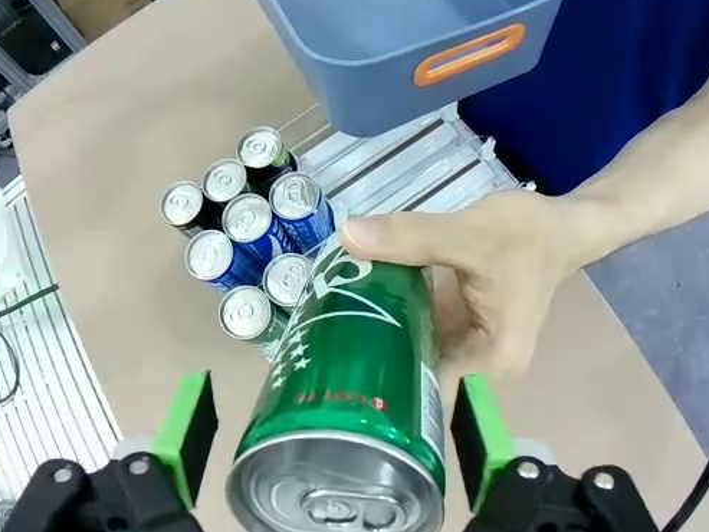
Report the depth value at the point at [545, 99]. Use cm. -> 54.8 cm
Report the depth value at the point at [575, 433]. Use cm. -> 54.2 cm
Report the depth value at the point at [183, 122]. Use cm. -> 71.9 cm
